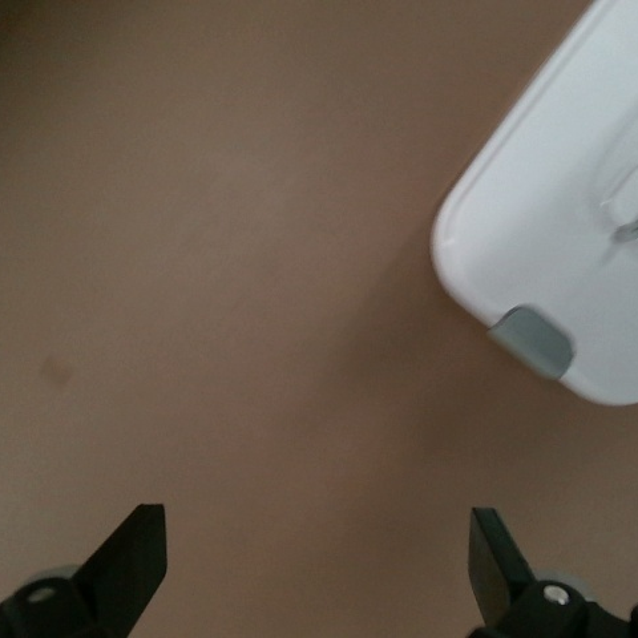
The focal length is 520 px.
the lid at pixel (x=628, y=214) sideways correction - right: 8.4 inches
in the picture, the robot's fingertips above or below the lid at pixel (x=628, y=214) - below
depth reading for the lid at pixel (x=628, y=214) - 14.9 inches
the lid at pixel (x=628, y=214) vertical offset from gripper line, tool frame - up: 4.9 inches
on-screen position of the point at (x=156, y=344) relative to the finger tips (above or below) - above
